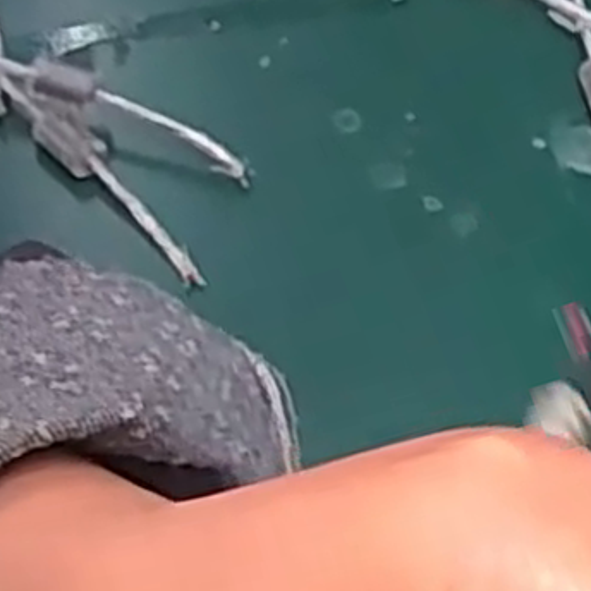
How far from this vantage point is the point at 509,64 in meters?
0.494

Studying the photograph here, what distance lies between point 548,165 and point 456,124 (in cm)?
3.8

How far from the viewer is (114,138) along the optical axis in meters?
0.474

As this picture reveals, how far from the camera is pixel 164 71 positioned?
493 millimetres

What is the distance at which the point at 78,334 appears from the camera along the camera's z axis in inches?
9.12

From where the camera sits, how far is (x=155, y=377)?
23.5 cm

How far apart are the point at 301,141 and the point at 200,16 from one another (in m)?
0.066

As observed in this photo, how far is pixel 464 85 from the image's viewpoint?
0.490 meters

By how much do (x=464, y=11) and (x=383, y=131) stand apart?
2.55 inches

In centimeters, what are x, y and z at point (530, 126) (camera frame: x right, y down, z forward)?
(8.7, -6.3, 48.3)

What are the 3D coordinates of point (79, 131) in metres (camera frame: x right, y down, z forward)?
(-0.077, -0.059, 0.466)

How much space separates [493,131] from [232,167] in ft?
0.329

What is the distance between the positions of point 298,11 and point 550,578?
1.300 feet

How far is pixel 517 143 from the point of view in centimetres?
48.1

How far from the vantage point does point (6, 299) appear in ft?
0.777

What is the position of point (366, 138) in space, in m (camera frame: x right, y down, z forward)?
(0.027, -0.059, 0.484)

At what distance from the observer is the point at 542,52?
49.6 cm

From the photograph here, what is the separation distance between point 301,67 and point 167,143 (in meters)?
0.063
